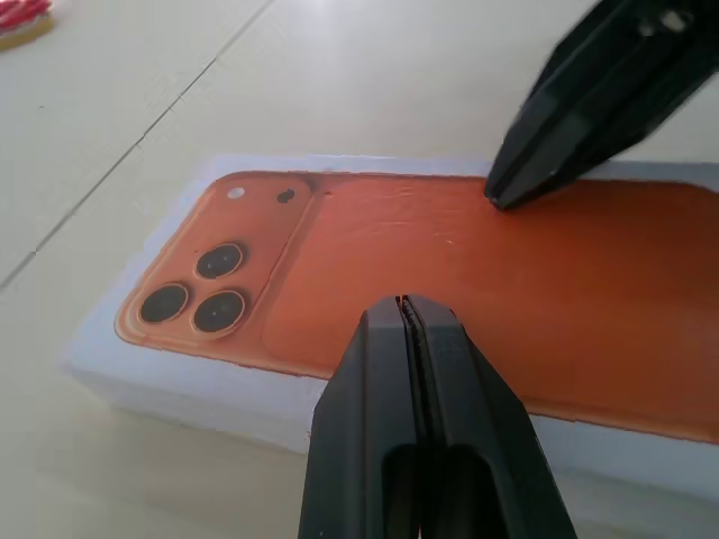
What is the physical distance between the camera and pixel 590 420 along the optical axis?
85 mm

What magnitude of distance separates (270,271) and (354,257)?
2.5 cm

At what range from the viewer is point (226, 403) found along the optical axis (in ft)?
0.345

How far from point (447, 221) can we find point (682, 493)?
8.2 centimetres

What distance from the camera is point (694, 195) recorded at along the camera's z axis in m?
0.118

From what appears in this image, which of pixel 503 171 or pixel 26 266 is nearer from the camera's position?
pixel 503 171

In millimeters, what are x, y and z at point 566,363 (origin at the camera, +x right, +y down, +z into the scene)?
(43, 19, 93)

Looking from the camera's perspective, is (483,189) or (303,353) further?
(483,189)

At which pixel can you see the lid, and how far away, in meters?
(371, 241), 0.131 meters

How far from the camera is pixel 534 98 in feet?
0.384

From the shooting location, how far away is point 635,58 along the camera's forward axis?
10.1 centimetres

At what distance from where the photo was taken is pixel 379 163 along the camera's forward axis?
158 millimetres

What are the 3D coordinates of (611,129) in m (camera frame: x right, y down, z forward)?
(0.062, -0.035, 0.108)

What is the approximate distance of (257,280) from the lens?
12.9 centimetres

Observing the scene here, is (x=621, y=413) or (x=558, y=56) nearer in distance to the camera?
(x=621, y=413)

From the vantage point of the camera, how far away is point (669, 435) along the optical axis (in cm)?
8.1

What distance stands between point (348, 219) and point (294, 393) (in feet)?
0.197
